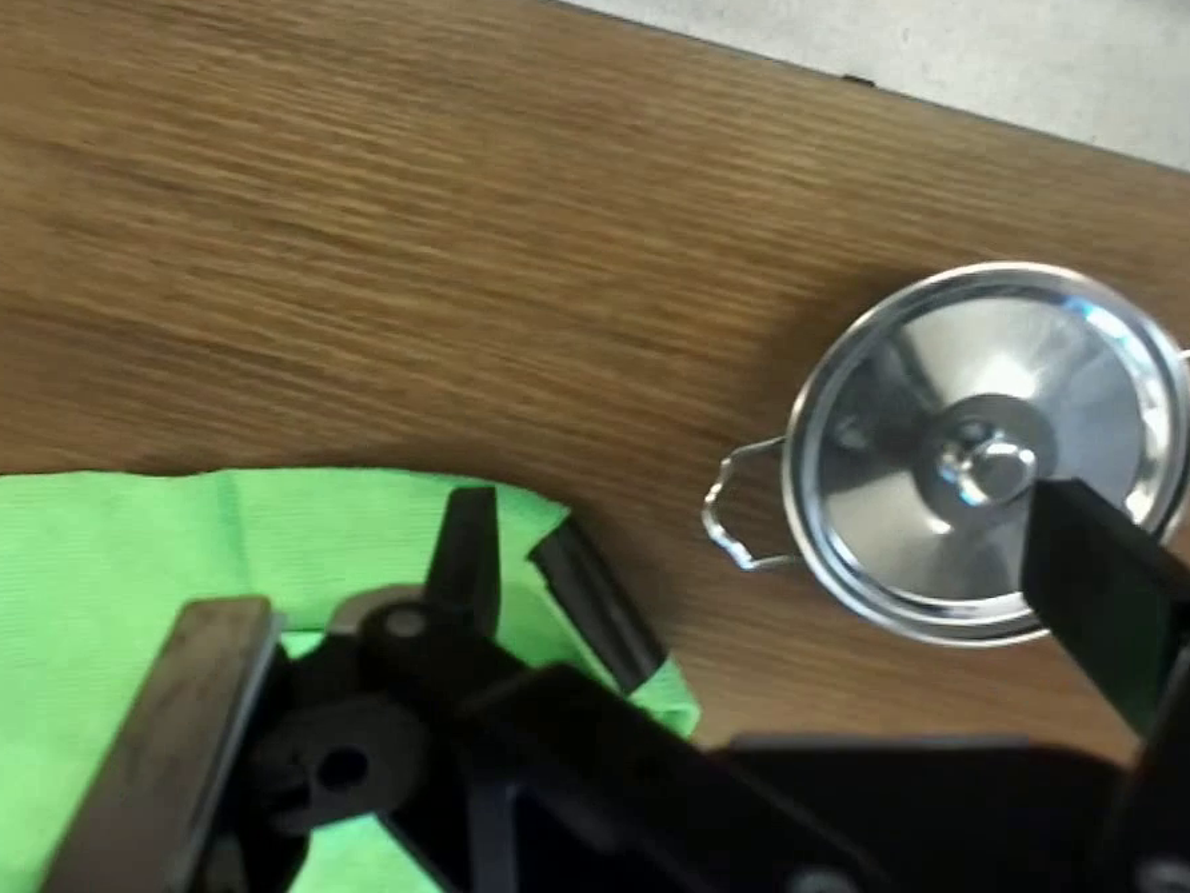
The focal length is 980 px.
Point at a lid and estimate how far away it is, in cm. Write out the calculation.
Location: (1002, 383)
Edges: (823, 580), (1144, 314)
Apparent span = √((1144 - 823)² + (580 - 314)²) = 417 px
Actual span ≈ 10.6 cm
Depth = focal length · actual span / apparent span = 980 · 10.6 / 417 = 24.9 cm
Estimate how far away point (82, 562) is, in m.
0.286
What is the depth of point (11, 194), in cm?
25.9
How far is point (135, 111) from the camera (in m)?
0.254
